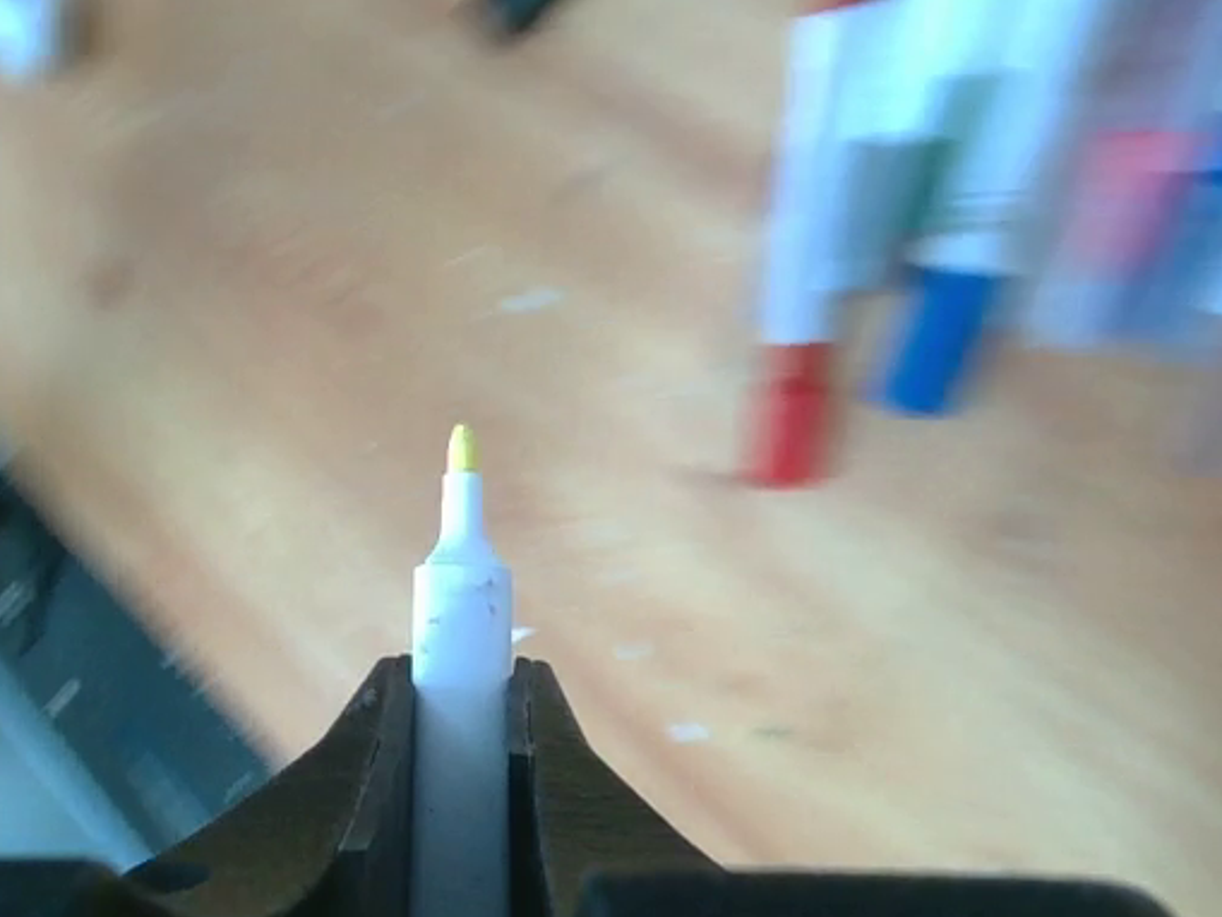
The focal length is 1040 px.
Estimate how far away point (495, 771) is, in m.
0.119
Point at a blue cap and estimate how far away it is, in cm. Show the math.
Location: (956, 296)
Endpoints: (918, 414), (962, 272)
Size in pixels = √((962 − 918)² + (414 − 272)²) = 149 px
Real size ≈ 3.1 cm
Distance from the camera = focal length × real size ÷ size in pixels = 1040 × 3.1 ÷ 149 = 21.6 cm
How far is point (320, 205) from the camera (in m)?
0.314
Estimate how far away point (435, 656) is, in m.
0.130
